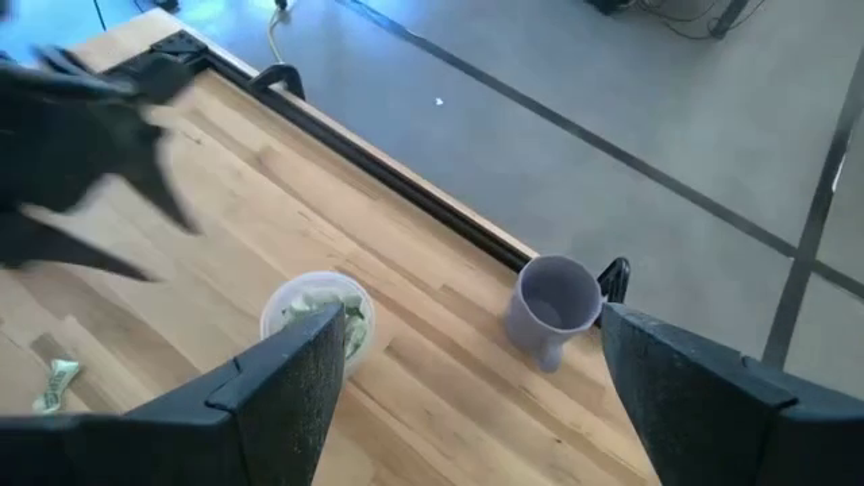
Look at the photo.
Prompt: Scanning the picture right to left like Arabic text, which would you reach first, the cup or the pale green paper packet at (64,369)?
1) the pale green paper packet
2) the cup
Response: 2

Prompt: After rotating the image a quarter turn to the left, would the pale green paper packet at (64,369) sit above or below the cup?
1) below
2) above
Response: 1

